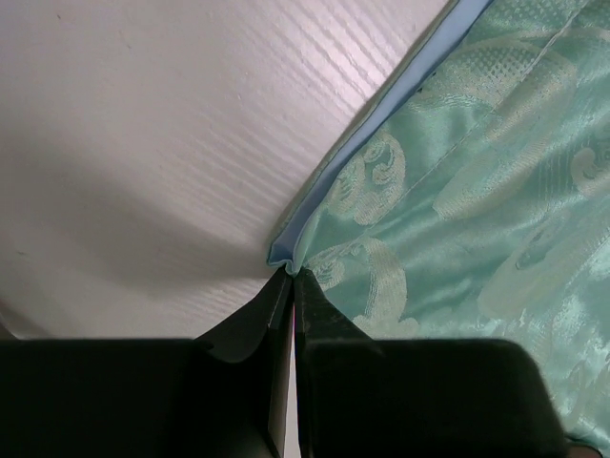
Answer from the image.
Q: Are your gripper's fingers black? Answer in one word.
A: Yes
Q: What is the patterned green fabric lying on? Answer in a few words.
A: A pale, light-coloured surface.
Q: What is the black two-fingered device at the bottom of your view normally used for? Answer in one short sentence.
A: It is used for gripping and holding objects.
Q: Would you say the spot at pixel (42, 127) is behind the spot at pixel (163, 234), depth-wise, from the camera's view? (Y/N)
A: N.
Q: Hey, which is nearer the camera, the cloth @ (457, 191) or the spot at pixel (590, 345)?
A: The cloth @ (457, 191).
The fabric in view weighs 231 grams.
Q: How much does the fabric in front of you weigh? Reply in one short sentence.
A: The fabric weighs 231 grams.
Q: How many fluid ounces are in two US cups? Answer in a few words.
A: 16 fluid ounces.
